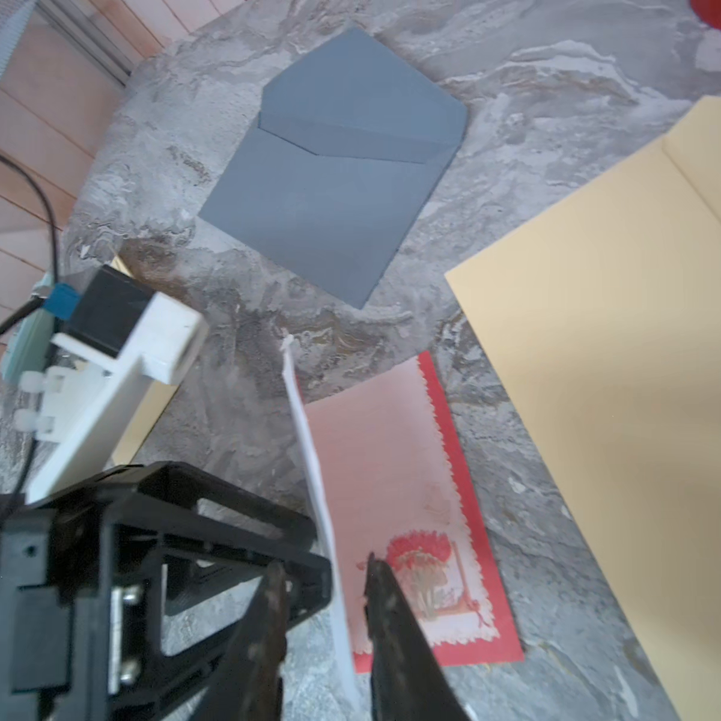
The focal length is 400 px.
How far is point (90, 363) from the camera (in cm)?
15.5
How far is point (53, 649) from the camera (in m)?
0.113
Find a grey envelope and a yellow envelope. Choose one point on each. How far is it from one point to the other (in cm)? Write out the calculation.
Grey envelope: at (351, 143), depth: about 30.1 cm
Yellow envelope: at (699, 316), depth: about 15.9 cm
Offset across the image: about 18.7 cm
Depth offset = 30.1 - 15.9 = 14.2 cm
Total distance = sqrt(offset across the image^2 + depth offset^2) = sqrt(18.7^2 + 14.2^2) = 23.5 cm
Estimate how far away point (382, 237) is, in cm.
25.8
